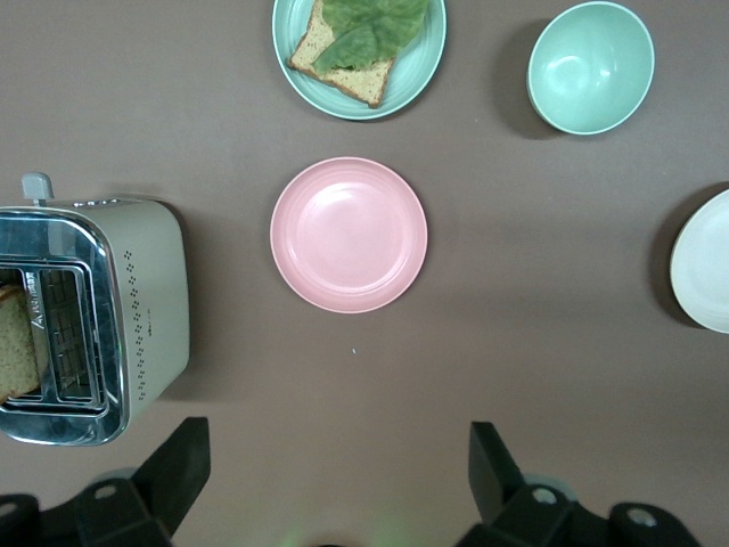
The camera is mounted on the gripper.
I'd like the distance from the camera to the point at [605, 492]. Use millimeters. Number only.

654

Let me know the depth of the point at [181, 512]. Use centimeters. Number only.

12.9

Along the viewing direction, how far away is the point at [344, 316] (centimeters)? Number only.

60.4

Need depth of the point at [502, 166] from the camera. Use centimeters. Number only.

55.1

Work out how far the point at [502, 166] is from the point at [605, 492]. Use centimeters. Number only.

50.7

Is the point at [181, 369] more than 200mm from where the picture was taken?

Yep

